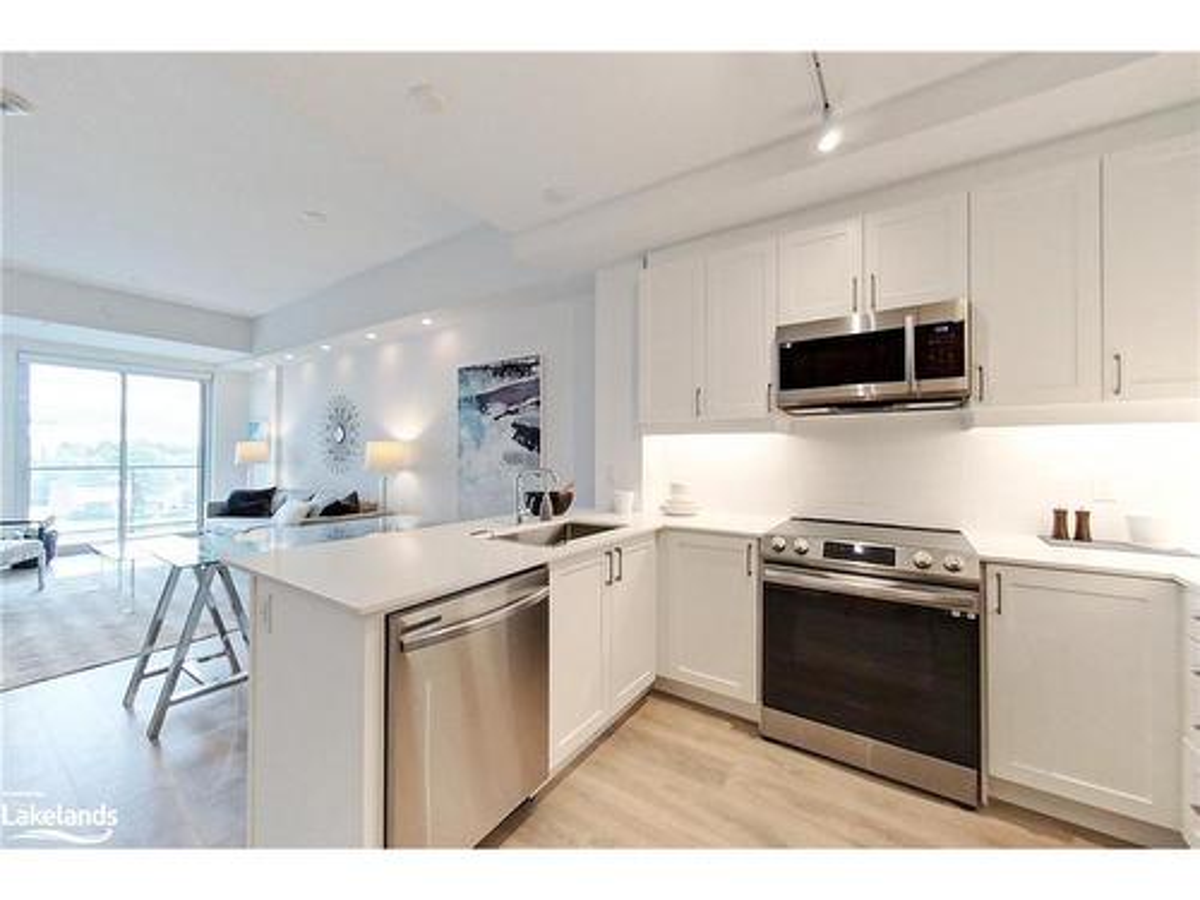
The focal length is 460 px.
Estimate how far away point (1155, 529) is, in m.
1.801
